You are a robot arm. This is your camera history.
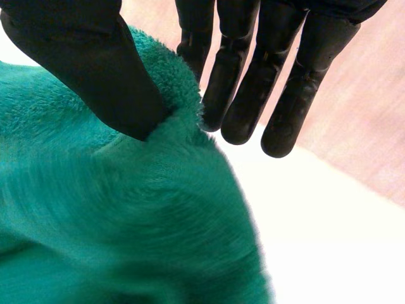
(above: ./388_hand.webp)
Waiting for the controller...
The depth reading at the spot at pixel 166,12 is 0.70 m.
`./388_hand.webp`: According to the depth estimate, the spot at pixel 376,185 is 0.55 m from the camera.
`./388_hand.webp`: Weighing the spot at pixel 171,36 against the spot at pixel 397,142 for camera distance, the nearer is the spot at pixel 397,142.
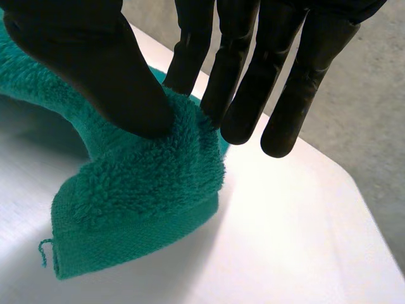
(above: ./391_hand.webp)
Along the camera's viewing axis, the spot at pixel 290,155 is 0.49 m out.
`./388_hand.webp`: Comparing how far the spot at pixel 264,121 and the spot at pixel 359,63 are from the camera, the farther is the spot at pixel 264,121.
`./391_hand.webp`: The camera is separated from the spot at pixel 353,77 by 0.56 m.
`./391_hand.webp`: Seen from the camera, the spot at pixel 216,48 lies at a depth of 0.62 m.
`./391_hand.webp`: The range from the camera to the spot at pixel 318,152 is 0.62 m.
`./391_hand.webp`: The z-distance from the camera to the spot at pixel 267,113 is 0.65 m.
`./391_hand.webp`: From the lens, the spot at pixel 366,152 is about 0.62 m away.
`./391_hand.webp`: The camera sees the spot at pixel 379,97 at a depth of 0.56 m.
